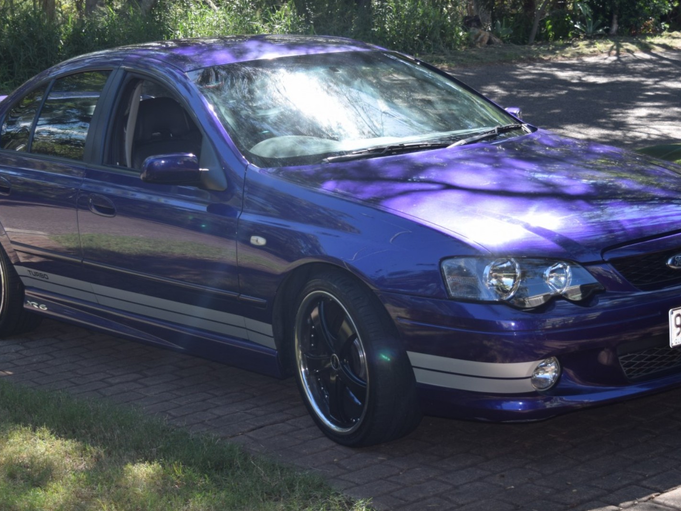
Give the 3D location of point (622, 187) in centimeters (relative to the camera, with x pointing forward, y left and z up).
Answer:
(480, -120, 29)

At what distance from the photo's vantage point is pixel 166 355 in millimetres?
6425

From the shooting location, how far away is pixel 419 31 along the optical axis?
19.9 meters

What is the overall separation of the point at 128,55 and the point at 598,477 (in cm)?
333

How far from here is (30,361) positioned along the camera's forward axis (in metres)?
6.36

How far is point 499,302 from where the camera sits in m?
4.21

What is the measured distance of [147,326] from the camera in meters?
5.67

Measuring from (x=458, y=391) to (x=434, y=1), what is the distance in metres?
18.0

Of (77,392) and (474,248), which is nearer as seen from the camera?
(474,248)

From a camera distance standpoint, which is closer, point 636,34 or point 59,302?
point 59,302

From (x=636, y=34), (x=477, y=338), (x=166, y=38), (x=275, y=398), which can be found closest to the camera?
(x=477, y=338)

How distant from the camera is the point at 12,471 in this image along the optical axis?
14.8 feet

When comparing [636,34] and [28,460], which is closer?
[28,460]

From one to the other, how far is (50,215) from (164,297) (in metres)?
1.03

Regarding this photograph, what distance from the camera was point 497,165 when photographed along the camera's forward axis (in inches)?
199

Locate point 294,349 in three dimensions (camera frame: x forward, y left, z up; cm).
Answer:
(494, 20, -41)

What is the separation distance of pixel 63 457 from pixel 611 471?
218 centimetres

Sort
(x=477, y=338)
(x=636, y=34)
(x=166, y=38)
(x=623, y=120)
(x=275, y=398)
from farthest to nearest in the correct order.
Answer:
1. (x=636, y=34)
2. (x=166, y=38)
3. (x=623, y=120)
4. (x=275, y=398)
5. (x=477, y=338)

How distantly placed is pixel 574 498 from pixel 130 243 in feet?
8.42

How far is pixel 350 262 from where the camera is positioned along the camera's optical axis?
452cm

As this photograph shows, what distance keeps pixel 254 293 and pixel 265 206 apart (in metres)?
0.39

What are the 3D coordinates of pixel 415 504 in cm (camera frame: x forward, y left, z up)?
(416, -27, -91)

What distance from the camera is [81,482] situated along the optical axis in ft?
14.2
